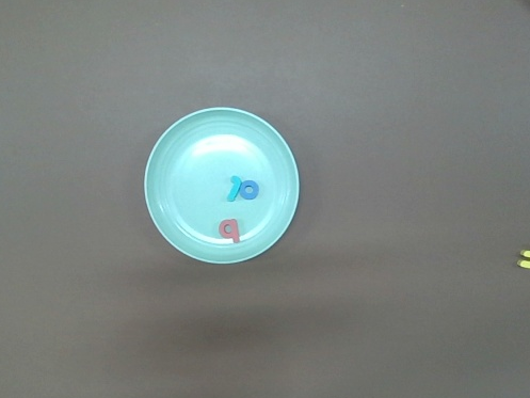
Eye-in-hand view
> For a two-finger grasp, how wide is the green plate at column 222, row 177?
About 197 millimeters.
